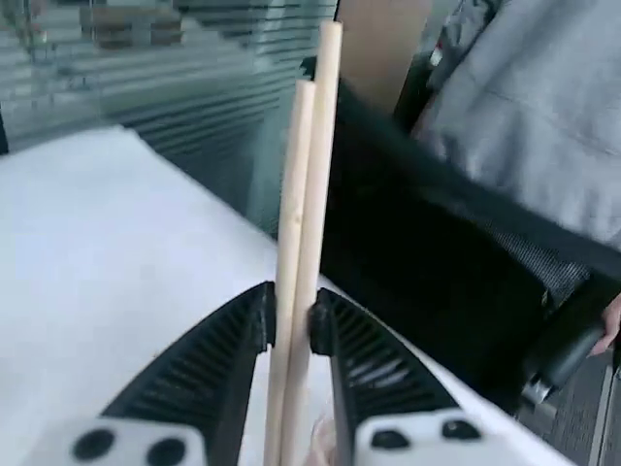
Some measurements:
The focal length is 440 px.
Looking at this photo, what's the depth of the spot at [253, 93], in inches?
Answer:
37.1
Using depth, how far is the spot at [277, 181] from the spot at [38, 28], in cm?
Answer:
64.3
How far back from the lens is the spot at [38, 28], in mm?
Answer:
588
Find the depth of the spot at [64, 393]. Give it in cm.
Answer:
38.1
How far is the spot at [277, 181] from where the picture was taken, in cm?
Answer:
115.6
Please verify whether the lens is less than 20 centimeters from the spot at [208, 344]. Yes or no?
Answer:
Yes.
